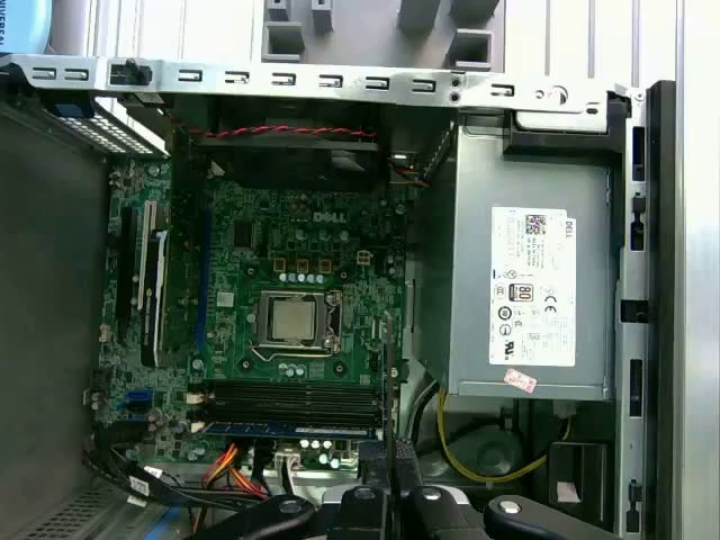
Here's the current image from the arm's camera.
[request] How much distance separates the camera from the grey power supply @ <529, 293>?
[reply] 21.9 cm
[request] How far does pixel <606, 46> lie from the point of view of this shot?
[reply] 38.5 cm
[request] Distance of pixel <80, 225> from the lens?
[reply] 33.3 cm
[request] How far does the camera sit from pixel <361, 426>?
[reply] 34.2 cm
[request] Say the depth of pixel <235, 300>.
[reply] 35.9 cm
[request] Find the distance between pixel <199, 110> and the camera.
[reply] 22.4 cm
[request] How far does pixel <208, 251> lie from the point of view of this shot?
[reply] 35.9 cm
